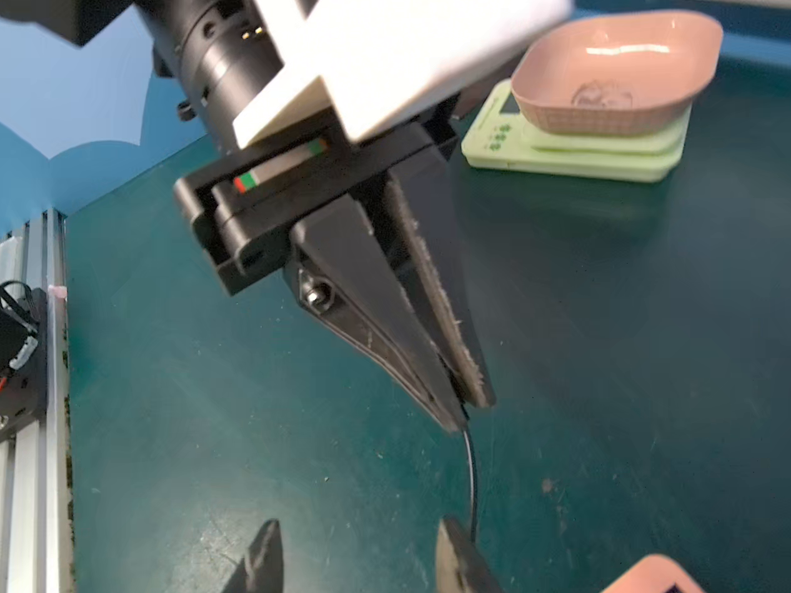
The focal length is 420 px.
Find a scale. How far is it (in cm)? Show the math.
Pixel: (502, 141)
Opposite edges: (474, 120), (682, 152)
Apparent span = sqrt((682 - 474)^2 + (152 - 120)^2) = 210 px
Real span ≈ 19.4 cm
Depth = focal length * real span / apparent span = 420 * 19.4 / 210 = 38.8 cm
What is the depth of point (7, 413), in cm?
40.2
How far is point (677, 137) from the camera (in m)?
0.334
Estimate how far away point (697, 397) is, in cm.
25.2
